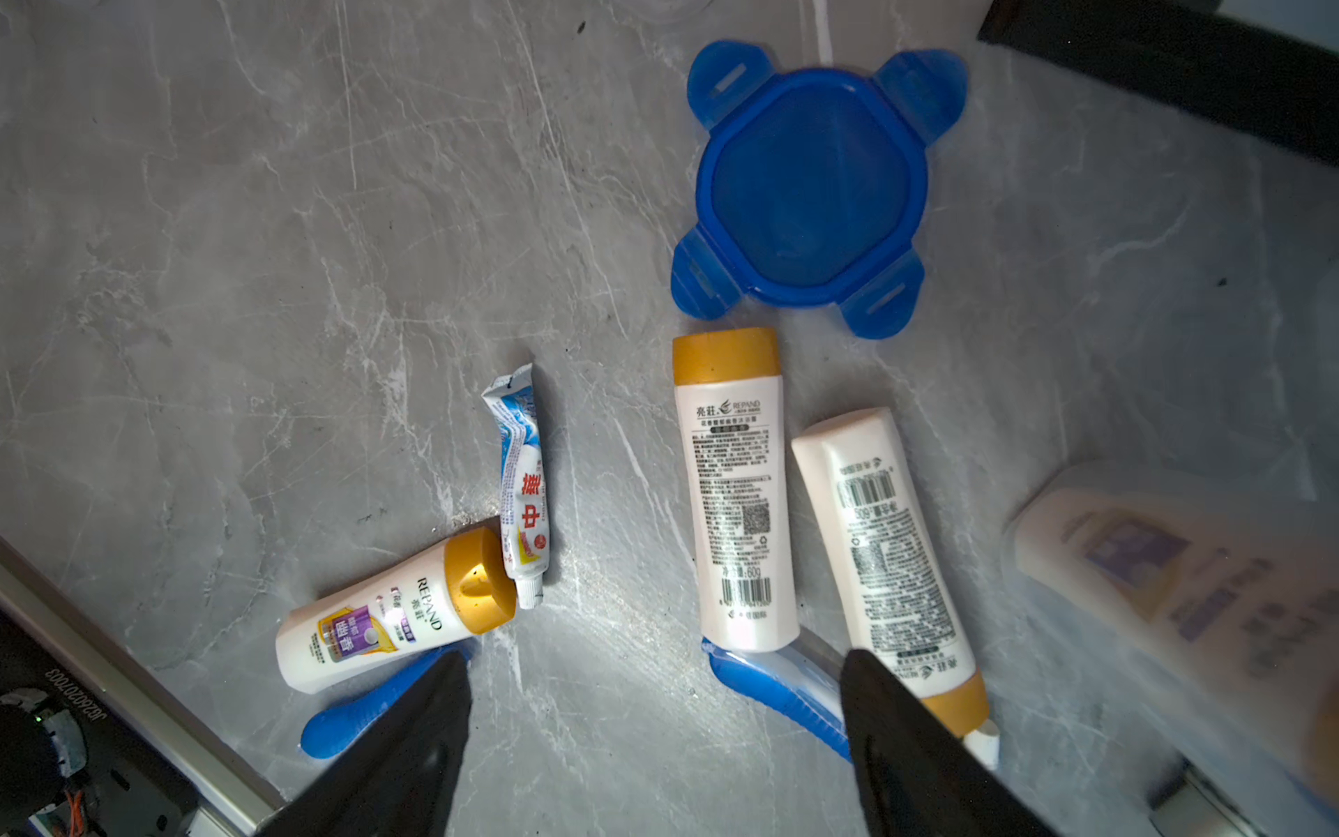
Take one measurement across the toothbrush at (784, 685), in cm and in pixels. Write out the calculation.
Actual span ≈ 2.5 cm
Endpoints: (771, 708), (804, 654)
Span in pixels = √((804 - 771)² + (708 - 654)²) = 63 px
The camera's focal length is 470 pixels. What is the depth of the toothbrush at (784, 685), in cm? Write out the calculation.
Distance from the camera = focal length × actual span / span in pixels = 470 × 2.5 / 63 = 18.7 cm
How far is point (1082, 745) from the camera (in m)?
0.191
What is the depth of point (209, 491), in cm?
25.7
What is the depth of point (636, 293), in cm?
20.7
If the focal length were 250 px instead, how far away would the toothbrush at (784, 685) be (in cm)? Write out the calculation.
Distance from the camera = focal length × actual span / span in pixels = 250 × 2.5 / 63 = 9.9 cm
